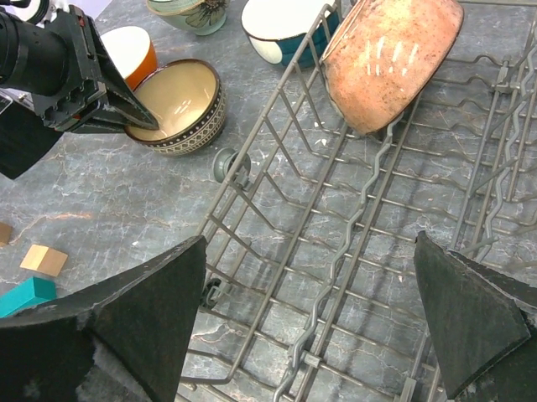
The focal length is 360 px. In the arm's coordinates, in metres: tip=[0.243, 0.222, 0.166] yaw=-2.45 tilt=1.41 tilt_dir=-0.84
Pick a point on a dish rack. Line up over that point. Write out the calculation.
Dish rack: pixel (321, 328)
Where the gripper would land: (364, 320)
Gap right in the image: about -0.034 m
Gap up in the image: about -0.004 m
Image right, in the arm's axes = (cos(yaw), sin(yaw)) = (cos(-2.45), sin(-2.45)) = (-0.770, -0.638)
Image up, in the arm's axes = (-sin(yaw), cos(yaw)) = (0.638, -0.770)
Move = gap right * image right + gap up * image up = -0.034 * (-0.770, -0.638) + (-0.004) * (0.638, -0.770) = (0.024, 0.025) m
Goal = tip + move = (0.243, 0.222) + (0.024, 0.025) = (0.267, 0.247) m
Length of the move = sqrt(0.024^2 + 0.025^2) = 0.035 m
Already lined up (within 0.02 m)? 0.035 >= 0.02, so no
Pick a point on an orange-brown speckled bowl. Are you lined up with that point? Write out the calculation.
Orange-brown speckled bowl: pixel (395, 35)
Where the gripper would land: (364, 320)
Gap right in the image: about 0.051 m
Gap up in the image: about 0.167 m
Image right, in the arm's axes = (cos(yaw), sin(yaw)) = (cos(-2.45), sin(-2.45)) = (-0.770, -0.638)
Image up, in the arm's axes = (-sin(yaw), cos(yaw)) = (0.638, -0.770)
Move = gap right * image right + gap up * image up = 0.051 * (-0.770, -0.638) + 0.167 * (0.638, -0.770) = (0.067, -0.161) m
Goal = tip + move = (0.243, 0.222) + (0.067, -0.161) = (0.310, 0.061) m
Length of the move = sqrt(0.067^2 + (-0.161)^2) = 0.174 m
Lined up (within 0.02 m)? 0.174 >= 0.02, so no
